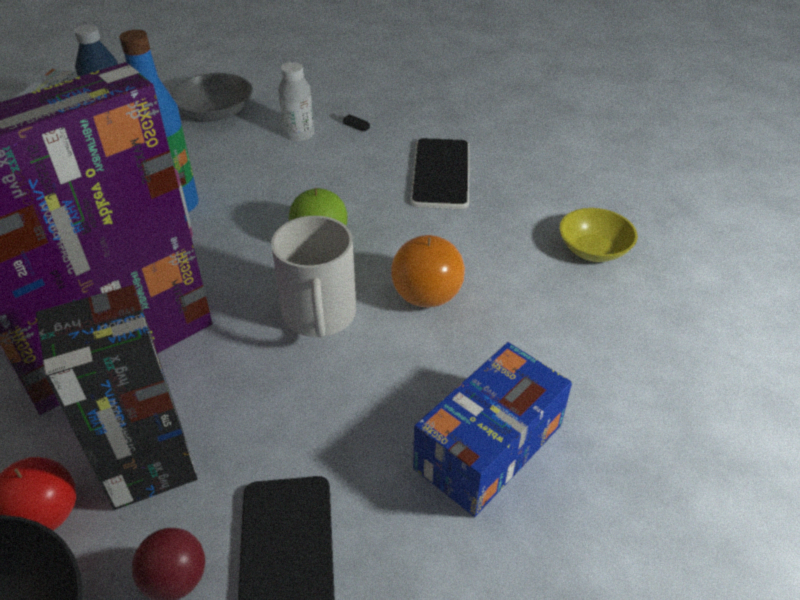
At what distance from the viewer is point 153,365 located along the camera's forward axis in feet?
1.876

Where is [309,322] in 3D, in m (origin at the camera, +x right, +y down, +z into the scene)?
(-0.097, 0.024, 0.801)

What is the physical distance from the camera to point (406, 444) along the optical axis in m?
0.716

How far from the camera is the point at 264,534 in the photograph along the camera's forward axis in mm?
639

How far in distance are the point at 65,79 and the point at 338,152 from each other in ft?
1.360

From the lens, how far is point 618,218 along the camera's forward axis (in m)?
0.927

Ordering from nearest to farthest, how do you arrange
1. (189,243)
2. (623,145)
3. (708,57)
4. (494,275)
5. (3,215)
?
(3,215) → (189,243) → (494,275) → (623,145) → (708,57)

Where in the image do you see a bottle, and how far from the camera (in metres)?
[295, 103], 1.057 metres

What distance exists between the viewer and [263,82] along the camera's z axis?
1.228 metres

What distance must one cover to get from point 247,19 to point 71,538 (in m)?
1.056

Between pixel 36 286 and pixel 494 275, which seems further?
pixel 494 275

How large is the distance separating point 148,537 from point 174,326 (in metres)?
0.260

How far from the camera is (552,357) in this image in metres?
0.796

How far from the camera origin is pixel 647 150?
108.5cm

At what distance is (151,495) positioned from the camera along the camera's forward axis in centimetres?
67.2

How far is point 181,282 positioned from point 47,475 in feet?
0.751

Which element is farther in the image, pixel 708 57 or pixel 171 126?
pixel 708 57

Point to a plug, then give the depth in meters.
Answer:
(353, 121), 1.119 meters

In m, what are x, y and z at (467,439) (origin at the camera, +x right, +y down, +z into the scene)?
(0.058, 0.119, 0.637)
